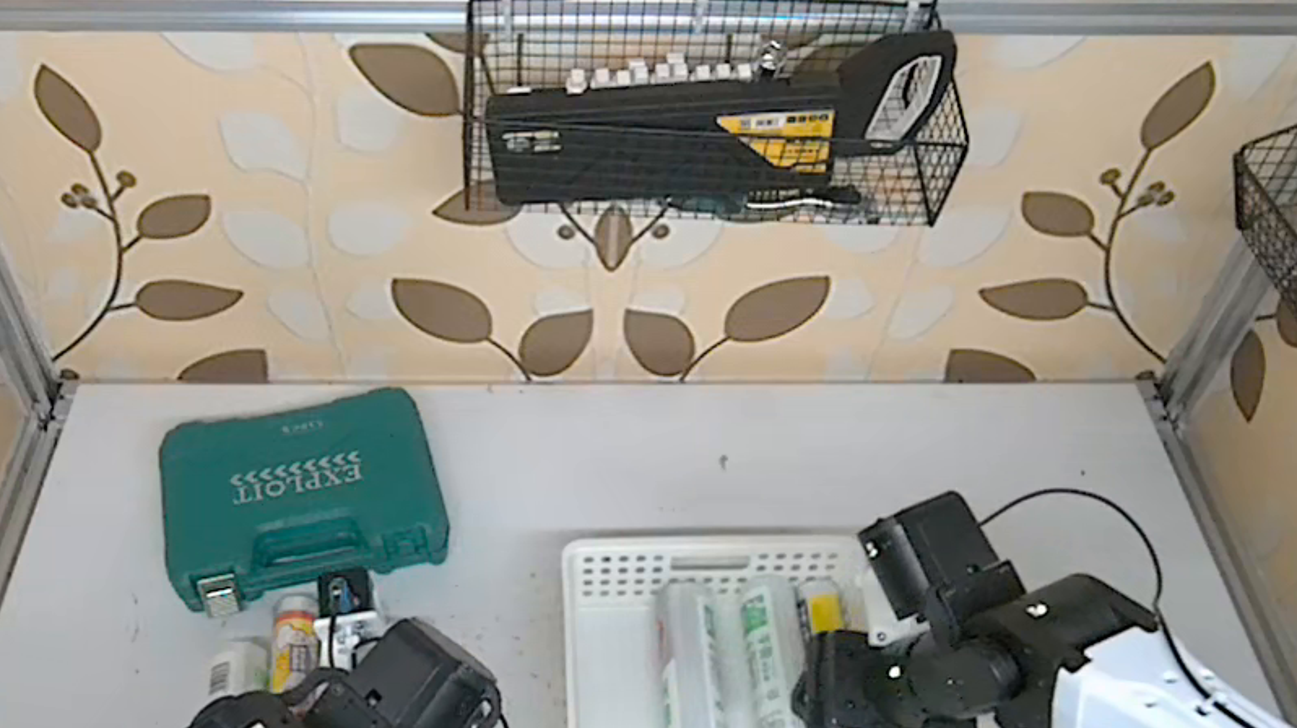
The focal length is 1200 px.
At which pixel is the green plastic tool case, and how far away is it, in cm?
(229, 486), 108.4 cm
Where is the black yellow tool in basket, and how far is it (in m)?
(785, 129), 0.829 m
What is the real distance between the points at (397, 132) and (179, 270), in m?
0.270
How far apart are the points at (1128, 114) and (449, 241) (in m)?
0.604
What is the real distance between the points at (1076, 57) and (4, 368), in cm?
103.6
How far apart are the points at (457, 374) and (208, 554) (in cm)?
34.8
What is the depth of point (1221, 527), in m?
1.174
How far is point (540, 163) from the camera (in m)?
0.858
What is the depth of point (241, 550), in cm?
104.2
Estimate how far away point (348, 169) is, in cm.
105.8
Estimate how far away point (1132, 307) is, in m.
1.192
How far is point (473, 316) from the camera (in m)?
1.200
